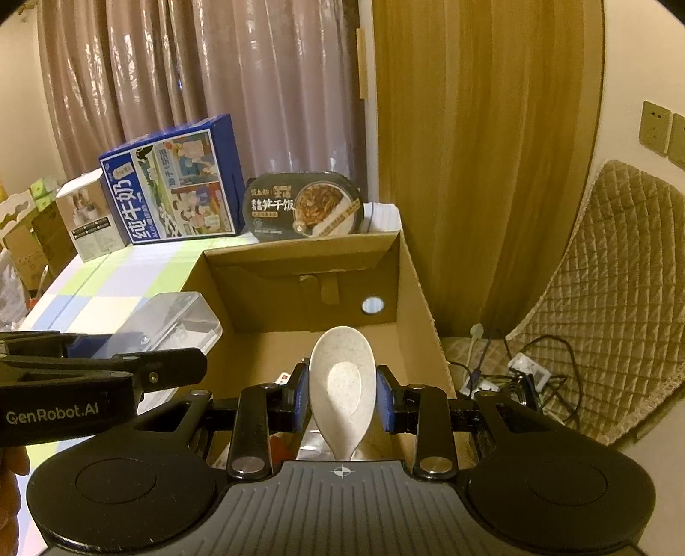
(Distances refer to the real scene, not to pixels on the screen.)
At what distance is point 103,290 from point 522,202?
898mm

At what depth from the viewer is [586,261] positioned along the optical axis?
0.511m

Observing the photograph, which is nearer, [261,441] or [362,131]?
[261,441]

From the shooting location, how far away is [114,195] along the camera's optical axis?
0.521 m

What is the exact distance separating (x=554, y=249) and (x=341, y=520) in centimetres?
85.6

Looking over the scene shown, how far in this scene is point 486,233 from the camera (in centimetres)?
67.3

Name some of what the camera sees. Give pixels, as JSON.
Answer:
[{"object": "open brown cardboard box", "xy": [412, 303]}]

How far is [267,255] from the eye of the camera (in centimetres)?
31.9

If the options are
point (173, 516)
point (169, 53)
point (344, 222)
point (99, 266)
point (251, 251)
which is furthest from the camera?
point (169, 53)

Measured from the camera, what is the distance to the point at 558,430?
0.197ft

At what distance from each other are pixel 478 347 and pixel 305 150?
1.120 metres

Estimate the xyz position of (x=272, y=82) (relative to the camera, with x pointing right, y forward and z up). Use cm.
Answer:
(-29.6, 112.9, 91.4)

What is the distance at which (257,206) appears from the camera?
0.515 metres

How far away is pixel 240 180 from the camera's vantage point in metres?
0.579

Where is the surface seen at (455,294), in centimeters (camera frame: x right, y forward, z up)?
(29.6, 79.7, 0.4)

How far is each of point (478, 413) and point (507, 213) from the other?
0.684 metres

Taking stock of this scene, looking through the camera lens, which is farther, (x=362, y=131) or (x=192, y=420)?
(x=362, y=131)

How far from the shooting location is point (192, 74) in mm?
1063
